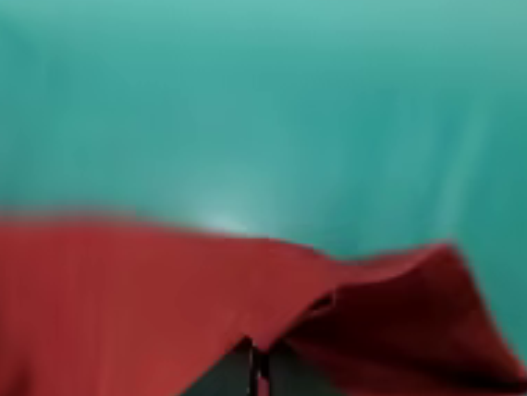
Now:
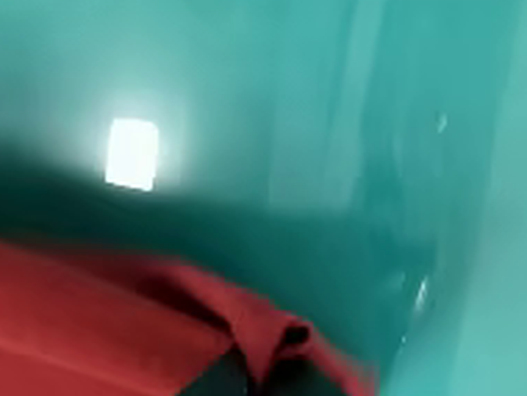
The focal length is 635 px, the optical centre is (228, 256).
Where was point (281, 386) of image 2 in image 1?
on the gripper
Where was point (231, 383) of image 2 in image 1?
on the gripper
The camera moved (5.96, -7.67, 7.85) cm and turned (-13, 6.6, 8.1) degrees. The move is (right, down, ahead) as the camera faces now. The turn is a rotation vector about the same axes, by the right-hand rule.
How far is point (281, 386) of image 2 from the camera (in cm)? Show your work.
In image 1: it moves with the camera, so can't triangulate
Estimated depth ≈ 13.2 cm
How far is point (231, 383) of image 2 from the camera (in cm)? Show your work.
In image 1: it moves with the camera, so can't triangulate
Estimated depth ≈ 13.4 cm
